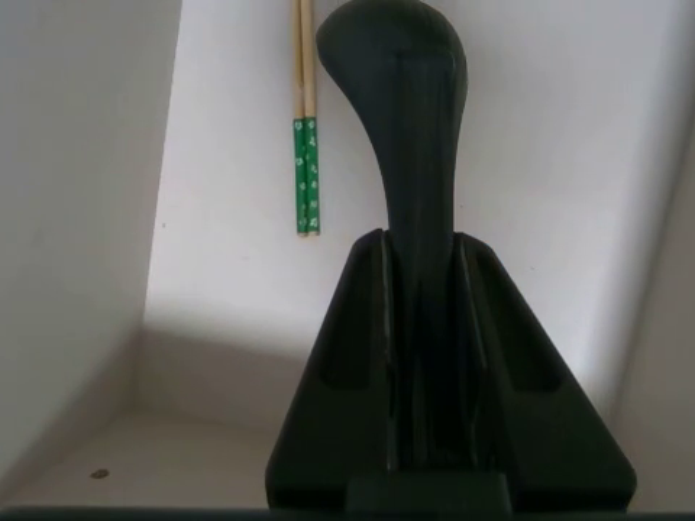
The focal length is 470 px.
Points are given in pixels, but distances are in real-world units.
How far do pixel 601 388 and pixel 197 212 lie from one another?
0.29m

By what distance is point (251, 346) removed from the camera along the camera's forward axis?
1.072 ft

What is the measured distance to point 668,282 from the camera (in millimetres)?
271

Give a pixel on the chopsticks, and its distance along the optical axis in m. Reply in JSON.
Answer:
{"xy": [304, 130], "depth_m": 0.306}

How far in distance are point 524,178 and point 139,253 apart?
0.820 ft

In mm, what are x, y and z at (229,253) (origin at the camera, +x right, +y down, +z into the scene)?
(-77, -4, 321)

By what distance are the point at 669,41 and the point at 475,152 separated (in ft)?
0.44

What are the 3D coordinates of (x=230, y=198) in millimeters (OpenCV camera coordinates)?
(-75, -40, 317)

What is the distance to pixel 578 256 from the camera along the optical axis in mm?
295

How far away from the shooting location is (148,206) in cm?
30.9

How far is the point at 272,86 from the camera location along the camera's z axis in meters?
0.31

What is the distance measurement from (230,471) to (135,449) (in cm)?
6.0

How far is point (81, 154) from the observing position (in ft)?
0.79

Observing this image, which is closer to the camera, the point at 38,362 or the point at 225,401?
the point at 38,362

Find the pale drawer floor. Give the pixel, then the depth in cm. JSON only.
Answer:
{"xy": [548, 217], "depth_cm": 29.6}

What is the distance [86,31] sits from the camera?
22.8cm

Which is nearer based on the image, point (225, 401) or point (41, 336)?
point (41, 336)

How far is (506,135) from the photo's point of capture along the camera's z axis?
0.29 m
